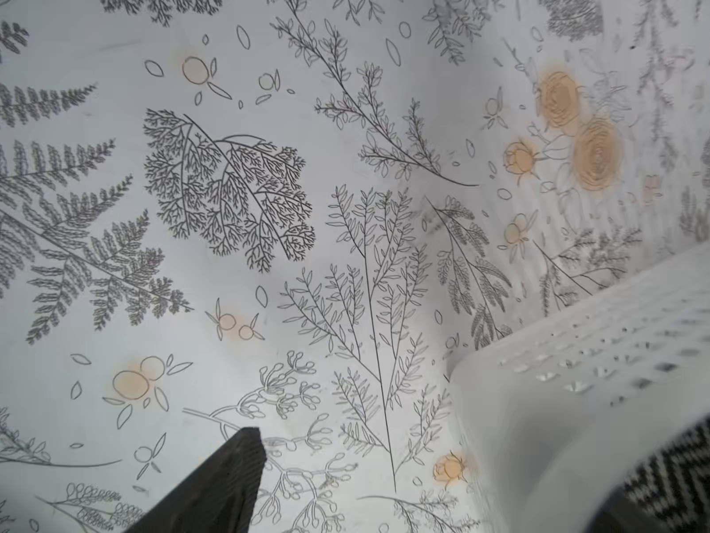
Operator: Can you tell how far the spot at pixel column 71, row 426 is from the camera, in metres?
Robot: 0.14
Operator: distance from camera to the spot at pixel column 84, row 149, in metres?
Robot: 0.12
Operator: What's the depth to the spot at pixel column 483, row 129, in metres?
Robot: 0.15
